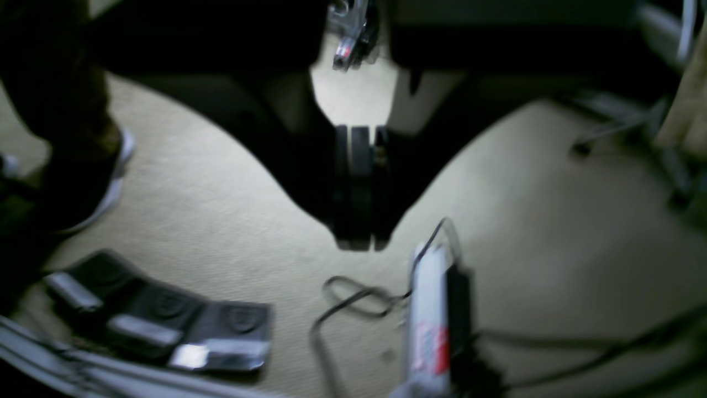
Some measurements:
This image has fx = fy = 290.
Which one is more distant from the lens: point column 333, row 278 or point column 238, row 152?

point column 238, row 152

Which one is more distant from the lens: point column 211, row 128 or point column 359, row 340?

point column 211, row 128

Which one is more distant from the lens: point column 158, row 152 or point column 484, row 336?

point column 158, row 152

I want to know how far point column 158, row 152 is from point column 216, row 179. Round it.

16 cm

